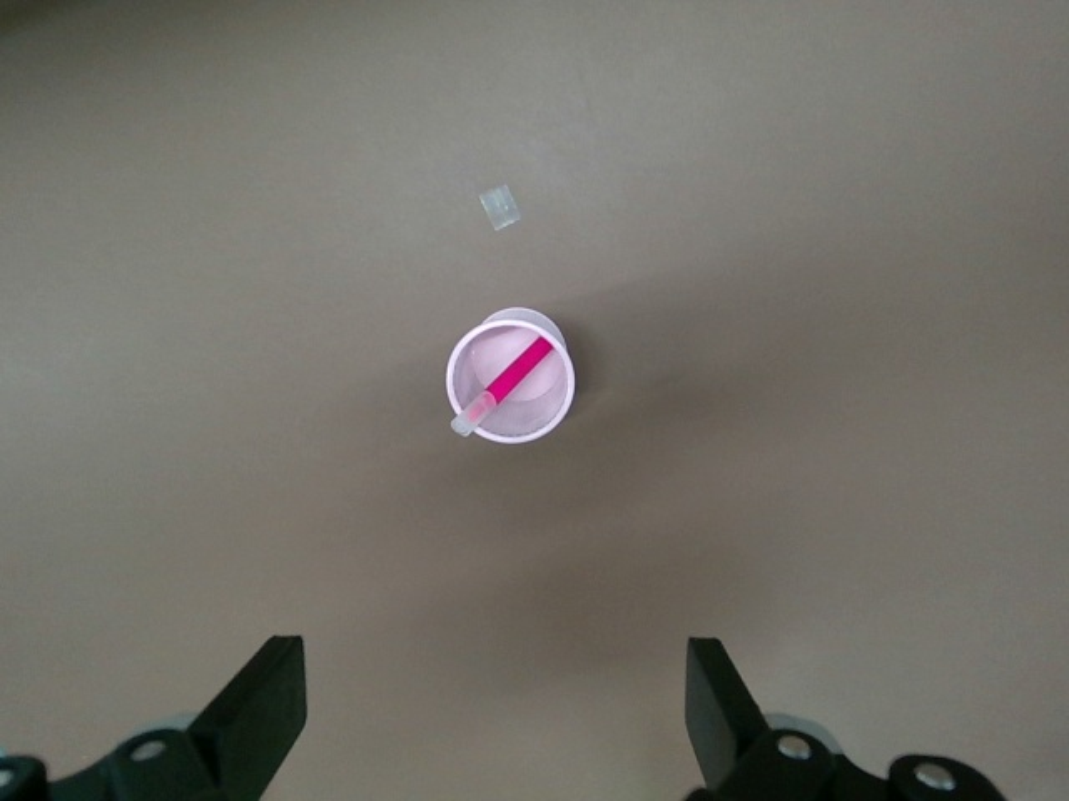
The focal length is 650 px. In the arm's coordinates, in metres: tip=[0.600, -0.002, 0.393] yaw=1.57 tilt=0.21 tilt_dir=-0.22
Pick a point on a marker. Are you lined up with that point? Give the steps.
Marker: pixel (521, 372)
Where the gripper would land: (546, 356)
Error right in the picture ≈ -0.018 m
Error up in the picture ≈ -0.007 m
Picture right, in the arm's axes = (cos(yaw), sin(yaw)) = (cos(1.57), sin(1.57)) = (0.001, 1.000)
Picture up, in the arm's axes = (-sin(yaw), cos(yaw)) = (-1.000, 0.001)
Move = error right · picture right + error up · picture up = -0.018 · (0.001, 1.000) + (-0.007) · (-1.000, 0.001) = (0.007, -0.018) m
New position = tip + move = (0.600, -0.002) + (0.007, -0.018) = (0.607, -0.020) m
Length of the move = √(0.007² + (-0.018)²) = 0.019 m
Lined up (within 0.02 m)? 0.019 < 0.02, so yes
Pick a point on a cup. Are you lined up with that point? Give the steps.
Cup: pixel (563, 396)
Where the gripper would land: (546, 356)
Error right in the picture ≈ 0.013 m
Error up in the picture ≈ -0.019 m
Picture right, in the arm's axes = (cos(yaw), sin(yaw)) = (cos(1.57), sin(1.57)) = (0.001, 1.000)
Picture up, in the arm's axes = (-sin(yaw), cos(yaw)) = (-1.000, 0.001)
Move = error right · picture right + error up · picture up = 0.013 · (0.001, 1.000) + (-0.019) · (-1.000, 0.001) = (0.019, 0.013) m
New position = tip + move = (0.600, -0.002) + (0.019, 0.013) = (0.619, 0.011) m
Length of the move = √(0.019² + 0.013²) = 0.023 m
Lined up (within 0.02 m)? 0.023 ≥ 0.02, so no
